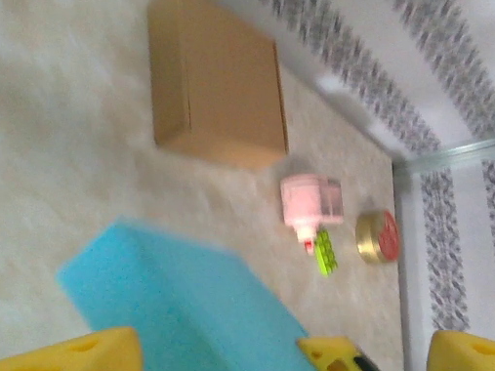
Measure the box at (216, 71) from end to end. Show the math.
True size ≈ 16.7 cm
Edge pixels: (213, 3), (221, 162)
Size in pixels = √((221 − 213)² + (162 − 3)²) = 159 px
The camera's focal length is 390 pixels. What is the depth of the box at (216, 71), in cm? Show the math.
Distance = focal length × true size ÷ size in pixels = 390 × 16.7 ÷ 159 = 41.0 cm
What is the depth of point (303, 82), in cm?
65.6
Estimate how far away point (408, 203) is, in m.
0.90
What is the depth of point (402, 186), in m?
0.92
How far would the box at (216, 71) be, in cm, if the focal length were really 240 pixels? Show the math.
Distance = focal length × true size ÷ size in pixels = 240 × 16.7 ÷ 159 = 25.2 cm
